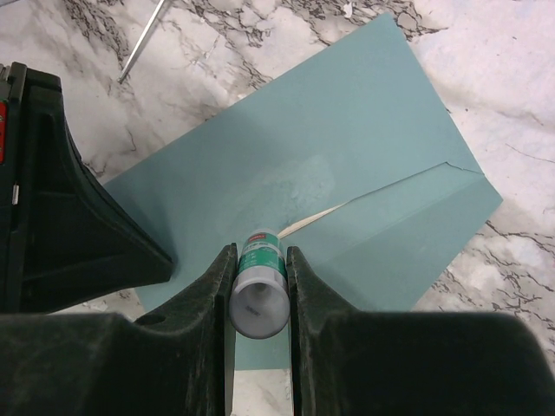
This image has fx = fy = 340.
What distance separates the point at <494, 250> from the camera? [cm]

About 19.2 centimeters.

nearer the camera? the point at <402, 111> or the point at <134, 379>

It's the point at <134, 379>.

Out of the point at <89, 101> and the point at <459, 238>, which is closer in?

The point at <459, 238> is closer to the camera.

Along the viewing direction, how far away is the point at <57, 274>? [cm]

About 16.1 centimeters.

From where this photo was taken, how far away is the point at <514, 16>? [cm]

Close to 19.2 centimeters.

